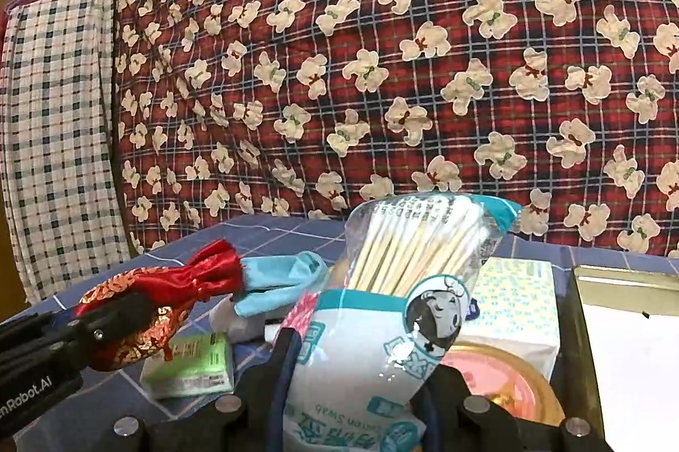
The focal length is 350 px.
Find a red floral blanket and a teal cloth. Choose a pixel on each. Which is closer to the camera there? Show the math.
Red floral blanket: at (569, 38), depth ≈ 33.8 cm
Teal cloth: at (274, 281), depth ≈ 21.6 cm
Depths: 21.6 < 33.8
Closer to the camera: teal cloth
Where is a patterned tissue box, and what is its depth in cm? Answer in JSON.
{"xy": [513, 291], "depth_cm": 23.1}
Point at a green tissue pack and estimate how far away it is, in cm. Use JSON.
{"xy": [202, 367], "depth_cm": 21.5}
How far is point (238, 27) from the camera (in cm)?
54.7
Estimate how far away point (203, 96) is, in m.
0.64
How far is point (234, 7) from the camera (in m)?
0.54
